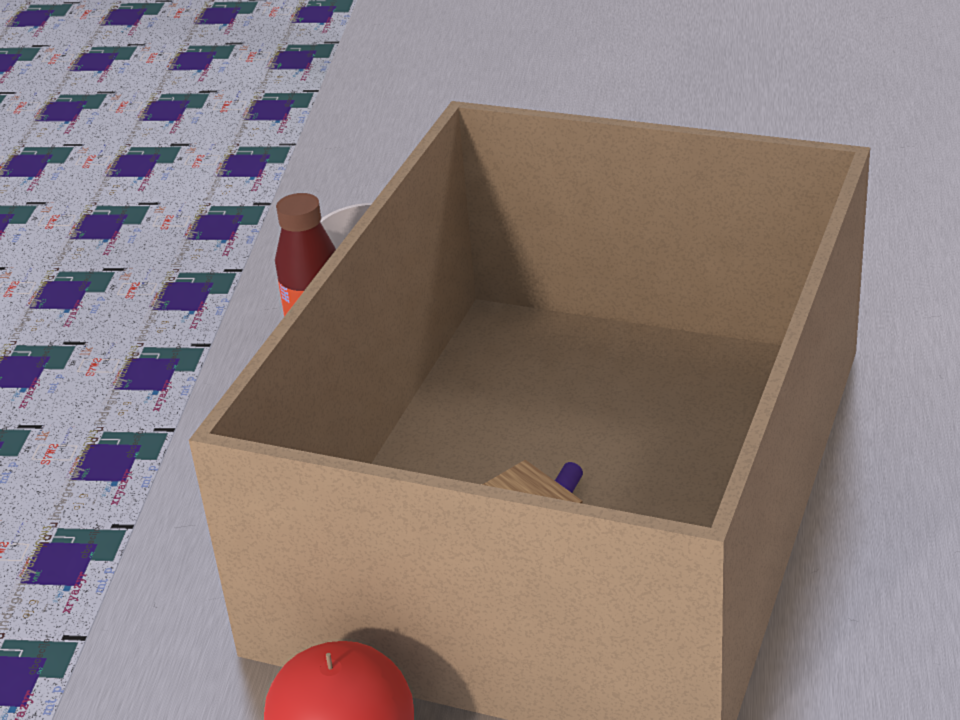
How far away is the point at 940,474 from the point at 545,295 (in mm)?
331

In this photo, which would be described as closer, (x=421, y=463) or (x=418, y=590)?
(x=418, y=590)

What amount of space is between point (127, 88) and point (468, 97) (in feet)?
5.296

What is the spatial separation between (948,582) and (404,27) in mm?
907

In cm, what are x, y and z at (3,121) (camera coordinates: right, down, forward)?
(-83.6, -41.9, 300.2)

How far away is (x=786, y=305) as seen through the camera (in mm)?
1226

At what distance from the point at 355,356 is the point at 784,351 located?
0.975 ft

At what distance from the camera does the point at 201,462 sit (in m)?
0.947

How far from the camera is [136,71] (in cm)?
312.1

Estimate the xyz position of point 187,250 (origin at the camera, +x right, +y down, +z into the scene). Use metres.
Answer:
(-0.447, -0.167, 2.613)

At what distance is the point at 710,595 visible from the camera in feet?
2.846

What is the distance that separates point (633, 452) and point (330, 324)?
0.233 m

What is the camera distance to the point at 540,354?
126.1cm

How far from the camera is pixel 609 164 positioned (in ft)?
3.966

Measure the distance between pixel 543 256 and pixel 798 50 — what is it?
48.3cm

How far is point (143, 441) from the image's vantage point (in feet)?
7.354

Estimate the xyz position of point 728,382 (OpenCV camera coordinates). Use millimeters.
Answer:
(177, 16, 1217)

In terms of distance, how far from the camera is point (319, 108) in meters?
1.604

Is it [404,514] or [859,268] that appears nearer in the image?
[404,514]

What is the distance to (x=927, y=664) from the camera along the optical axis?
994 millimetres

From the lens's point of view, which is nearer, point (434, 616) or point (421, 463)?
point (434, 616)
